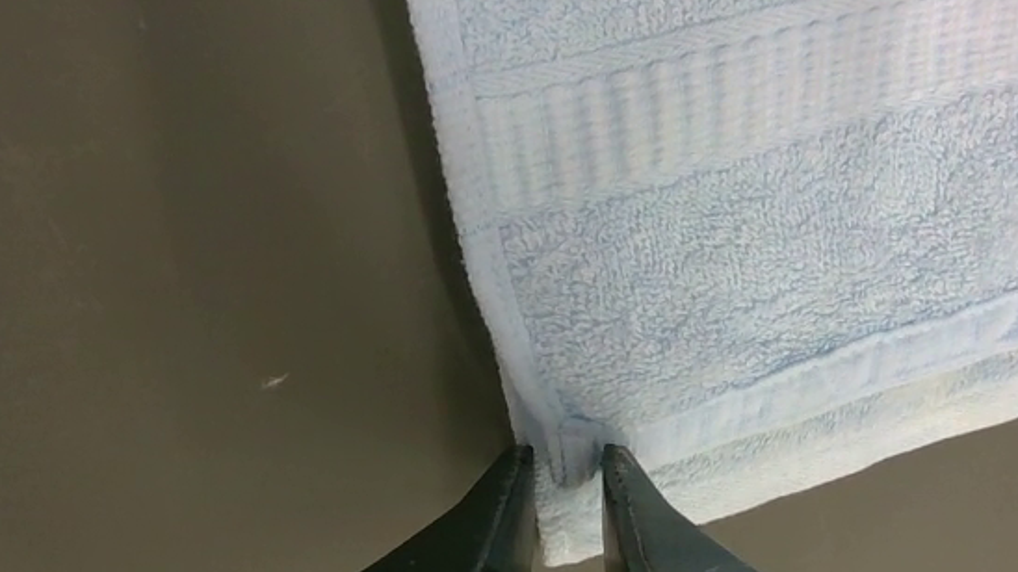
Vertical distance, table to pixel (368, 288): 0.000m.
